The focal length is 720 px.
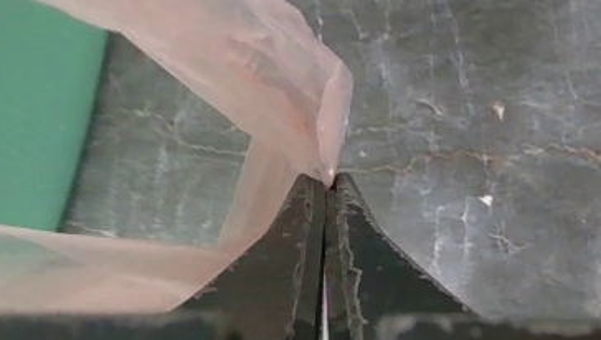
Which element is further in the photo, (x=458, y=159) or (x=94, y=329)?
(x=458, y=159)

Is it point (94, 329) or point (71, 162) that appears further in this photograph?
point (71, 162)

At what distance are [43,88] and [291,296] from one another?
15.1cm

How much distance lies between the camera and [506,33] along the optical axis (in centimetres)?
18.8

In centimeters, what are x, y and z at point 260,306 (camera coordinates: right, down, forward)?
(-0.4, 1.5, 8.2)

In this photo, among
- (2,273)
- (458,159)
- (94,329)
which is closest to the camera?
(94,329)

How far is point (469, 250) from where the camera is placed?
19.3 centimetres

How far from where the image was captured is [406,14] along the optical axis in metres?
0.197

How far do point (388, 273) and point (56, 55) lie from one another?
0.153 m

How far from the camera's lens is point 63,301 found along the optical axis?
0.220 m

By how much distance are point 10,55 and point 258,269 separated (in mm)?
138

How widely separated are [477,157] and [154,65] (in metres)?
0.105

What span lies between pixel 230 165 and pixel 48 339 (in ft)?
0.605

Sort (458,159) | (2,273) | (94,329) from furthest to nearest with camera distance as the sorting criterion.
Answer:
(2,273), (458,159), (94,329)

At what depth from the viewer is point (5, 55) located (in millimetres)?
198

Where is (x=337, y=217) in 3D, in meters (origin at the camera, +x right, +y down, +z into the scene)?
(0.006, 0.007, 0.114)

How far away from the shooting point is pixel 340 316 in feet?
0.258

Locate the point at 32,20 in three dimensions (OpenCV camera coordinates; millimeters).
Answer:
(-76, -43, 203)

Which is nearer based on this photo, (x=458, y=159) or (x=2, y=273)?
(x=458, y=159)

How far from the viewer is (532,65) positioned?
0.609 feet

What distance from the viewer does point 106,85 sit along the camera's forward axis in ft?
0.764

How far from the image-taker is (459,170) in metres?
0.194

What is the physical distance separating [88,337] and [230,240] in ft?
0.610
